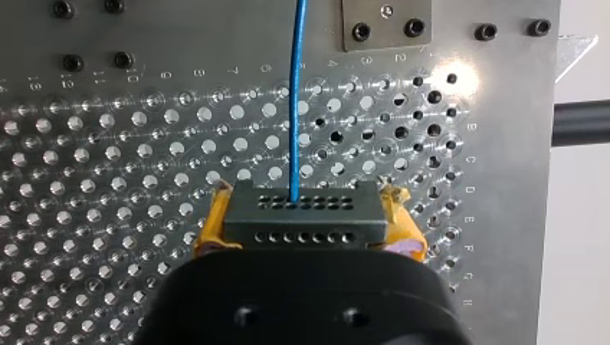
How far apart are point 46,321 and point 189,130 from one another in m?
0.172

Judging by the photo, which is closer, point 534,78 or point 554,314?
point 534,78

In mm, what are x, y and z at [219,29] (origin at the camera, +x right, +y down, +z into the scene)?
(-51, -91, 256)

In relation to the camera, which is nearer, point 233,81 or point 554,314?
point 233,81

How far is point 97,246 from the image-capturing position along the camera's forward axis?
291 millimetres

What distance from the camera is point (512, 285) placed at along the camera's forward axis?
0.982ft

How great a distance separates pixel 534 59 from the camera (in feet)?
0.852

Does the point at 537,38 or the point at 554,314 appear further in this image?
the point at 554,314

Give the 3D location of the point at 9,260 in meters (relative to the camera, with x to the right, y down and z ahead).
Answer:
(-0.200, 0.051, 0.292)

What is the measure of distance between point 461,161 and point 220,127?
0.154 metres

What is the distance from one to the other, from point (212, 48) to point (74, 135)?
10.3 centimetres

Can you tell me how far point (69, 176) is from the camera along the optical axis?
0.278m

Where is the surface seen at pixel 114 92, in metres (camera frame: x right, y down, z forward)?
(-0.117, -0.056, 0.265)

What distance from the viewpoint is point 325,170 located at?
278 millimetres

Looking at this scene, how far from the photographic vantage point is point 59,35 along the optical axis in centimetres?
25.6

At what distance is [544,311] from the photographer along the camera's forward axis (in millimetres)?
342

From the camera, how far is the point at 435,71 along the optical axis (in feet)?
0.858

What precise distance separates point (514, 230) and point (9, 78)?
33.3 centimetres

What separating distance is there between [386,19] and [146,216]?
194mm

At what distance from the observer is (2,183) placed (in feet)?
0.915

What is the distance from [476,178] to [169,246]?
207mm
